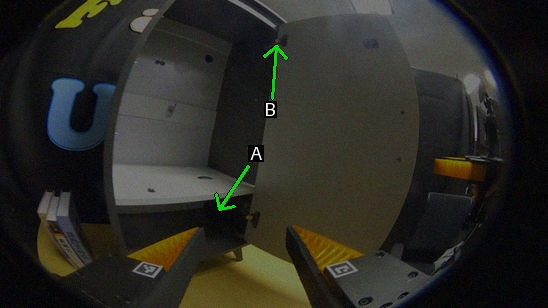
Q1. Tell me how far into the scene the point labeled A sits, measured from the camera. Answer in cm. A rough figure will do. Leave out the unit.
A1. 55

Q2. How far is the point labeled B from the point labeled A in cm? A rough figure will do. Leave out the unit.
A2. 63

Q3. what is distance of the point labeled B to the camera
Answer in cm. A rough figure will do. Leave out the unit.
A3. 42

